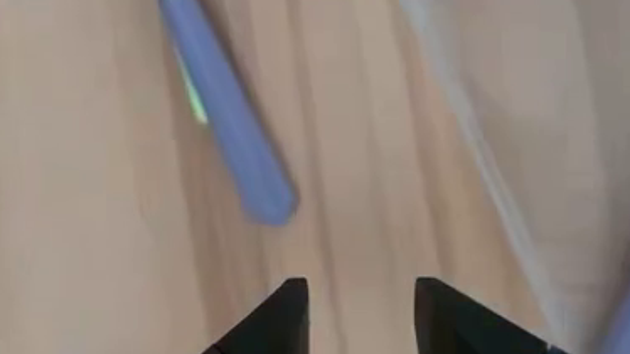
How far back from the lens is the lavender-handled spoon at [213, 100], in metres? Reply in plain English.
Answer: Estimated at 0.192 meters.
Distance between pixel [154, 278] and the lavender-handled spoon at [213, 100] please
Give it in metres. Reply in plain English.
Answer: About 0.072 meters, straight-line.
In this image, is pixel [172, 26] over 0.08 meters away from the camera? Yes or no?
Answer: yes
